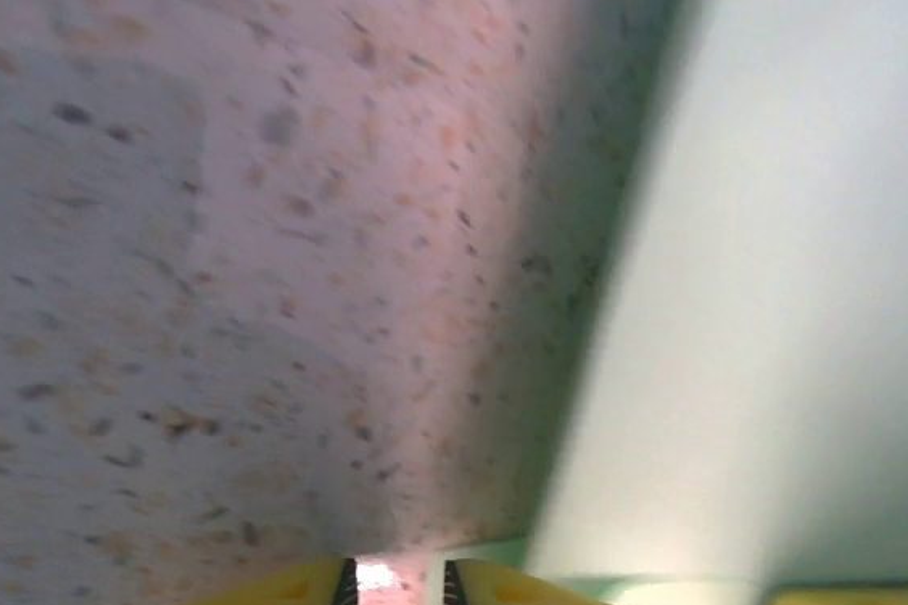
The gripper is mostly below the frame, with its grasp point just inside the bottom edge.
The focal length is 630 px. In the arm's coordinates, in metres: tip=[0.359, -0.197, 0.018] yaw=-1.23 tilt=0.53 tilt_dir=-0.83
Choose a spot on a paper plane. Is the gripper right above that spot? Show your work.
Paper plane: at (780, 295)
Spot straight below the gripper: (379, 562)
Gap right in the picture ≈ 0.084 m
Gap up in the picture ≈ 0.037 m
Picture right, in the arm's axes = (cos(yaw), sin(yaw)) = (cos(-1.23), sin(-1.23)) = (0.334, -0.942)
Picture up, in the arm's axes = (-sin(yaw), cos(yaw)) = (0.942, 0.334)
Move = gap right * picture right + gap up * picture up = 0.084 * (0.334, -0.942) + 0.037 * (0.942, 0.334) = (0.063, -0.067) m
Target = tip + move = (0.359, -0.197) + (0.063, -0.067) = (0.422, -0.264) m
Length of the move = sqrt(0.063^2 + (-0.067)^2) = 0.092 m
Lined up (within 0.02 m)? 0.092 >= 0.02, so no
